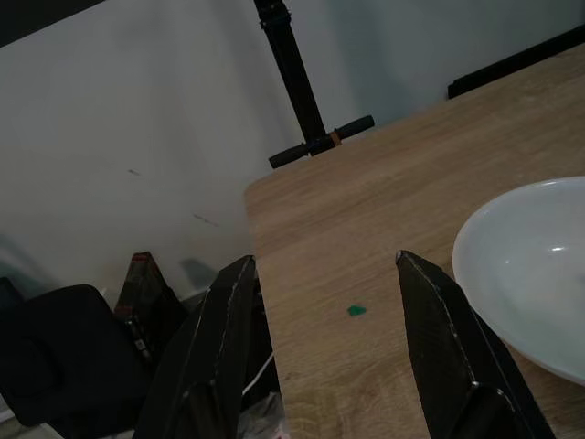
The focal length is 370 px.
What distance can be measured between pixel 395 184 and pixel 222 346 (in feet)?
1.160

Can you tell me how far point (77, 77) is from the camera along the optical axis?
85.7 centimetres

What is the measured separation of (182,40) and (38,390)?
90.2cm

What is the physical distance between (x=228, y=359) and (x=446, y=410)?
4.5 centimetres

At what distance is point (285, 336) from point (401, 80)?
2.989 ft

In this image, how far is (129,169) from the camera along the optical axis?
98.4 cm

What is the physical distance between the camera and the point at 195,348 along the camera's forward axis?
0.071m

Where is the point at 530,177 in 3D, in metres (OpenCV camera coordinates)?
(0.214, -0.035, 0.339)

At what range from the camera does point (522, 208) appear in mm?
271

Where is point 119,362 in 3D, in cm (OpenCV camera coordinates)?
(-41.0, 33.8, 85.9)

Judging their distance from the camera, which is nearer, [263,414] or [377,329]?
[377,329]

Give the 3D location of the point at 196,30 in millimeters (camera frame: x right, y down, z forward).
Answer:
(-228, -428, 856)

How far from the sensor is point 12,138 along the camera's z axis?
2.924 feet

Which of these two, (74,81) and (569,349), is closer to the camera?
(569,349)

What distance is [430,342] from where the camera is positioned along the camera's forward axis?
8.4cm

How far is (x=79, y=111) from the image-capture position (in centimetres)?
89.1

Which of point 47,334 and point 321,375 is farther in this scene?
point 47,334

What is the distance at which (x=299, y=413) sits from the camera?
0.240 m

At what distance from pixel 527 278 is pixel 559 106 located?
0.265 metres

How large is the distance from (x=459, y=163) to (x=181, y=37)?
73.0cm

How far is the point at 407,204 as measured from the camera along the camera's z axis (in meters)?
0.367

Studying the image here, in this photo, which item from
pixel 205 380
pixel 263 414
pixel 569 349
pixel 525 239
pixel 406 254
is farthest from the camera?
pixel 263 414

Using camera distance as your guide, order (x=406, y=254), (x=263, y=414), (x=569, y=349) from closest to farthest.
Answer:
1. (x=406, y=254)
2. (x=569, y=349)
3. (x=263, y=414)
